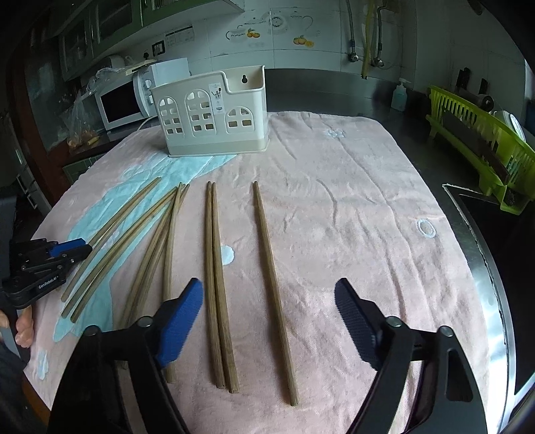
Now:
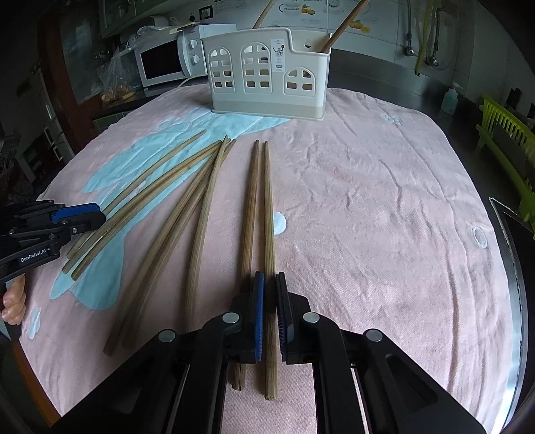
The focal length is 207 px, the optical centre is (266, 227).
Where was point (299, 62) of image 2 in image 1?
[236, 102]
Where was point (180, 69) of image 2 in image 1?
[138, 110]
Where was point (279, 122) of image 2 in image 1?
[226, 160]
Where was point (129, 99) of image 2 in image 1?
[95, 144]
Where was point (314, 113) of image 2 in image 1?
[256, 145]
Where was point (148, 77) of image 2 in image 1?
[109, 120]
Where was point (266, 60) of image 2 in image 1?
[207, 104]
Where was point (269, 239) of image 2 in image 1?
[218, 268]
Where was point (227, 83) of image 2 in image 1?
[178, 130]
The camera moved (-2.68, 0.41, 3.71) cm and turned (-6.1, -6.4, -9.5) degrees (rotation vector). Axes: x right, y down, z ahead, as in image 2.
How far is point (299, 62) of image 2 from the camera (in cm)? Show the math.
In image 1: (236, 102)
Lens distortion: too large to triangulate
Depth by eye ≈ 21.1 cm
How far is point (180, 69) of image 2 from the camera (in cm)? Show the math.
In image 1: (138, 110)
Lens distortion: too large to triangulate
Depth by eye ≈ 64.6 cm
